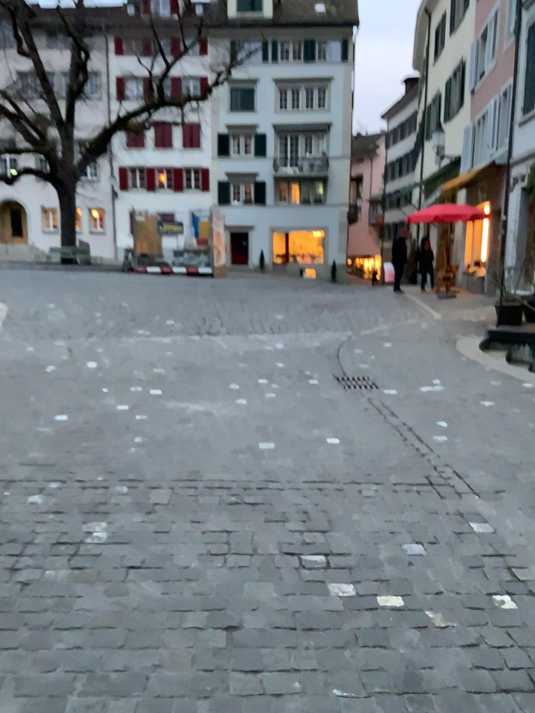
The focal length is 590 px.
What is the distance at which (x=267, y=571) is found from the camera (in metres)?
2.40

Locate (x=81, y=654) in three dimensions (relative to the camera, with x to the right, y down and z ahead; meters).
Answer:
(-0.58, 0.96, 1.85)

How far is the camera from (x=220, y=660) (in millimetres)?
1878

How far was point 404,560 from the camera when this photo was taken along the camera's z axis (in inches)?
100.0

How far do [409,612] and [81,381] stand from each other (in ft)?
11.6

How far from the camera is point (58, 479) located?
333 cm

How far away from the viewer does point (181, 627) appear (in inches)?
79.1

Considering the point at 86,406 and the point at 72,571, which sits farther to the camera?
the point at 86,406

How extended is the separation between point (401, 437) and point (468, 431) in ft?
1.67

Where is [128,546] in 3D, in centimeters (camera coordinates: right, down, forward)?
(-60, 86, 257)

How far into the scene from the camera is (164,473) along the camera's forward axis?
3.47m

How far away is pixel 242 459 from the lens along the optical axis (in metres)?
3.76

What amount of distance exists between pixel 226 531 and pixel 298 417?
6.19ft

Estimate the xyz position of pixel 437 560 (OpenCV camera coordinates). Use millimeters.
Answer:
(738, 911, 2545)

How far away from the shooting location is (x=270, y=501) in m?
3.11

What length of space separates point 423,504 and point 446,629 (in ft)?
3.62

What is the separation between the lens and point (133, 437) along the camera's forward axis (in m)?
4.08

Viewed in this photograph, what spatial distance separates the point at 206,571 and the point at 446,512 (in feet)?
4.36

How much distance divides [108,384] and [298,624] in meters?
3.28
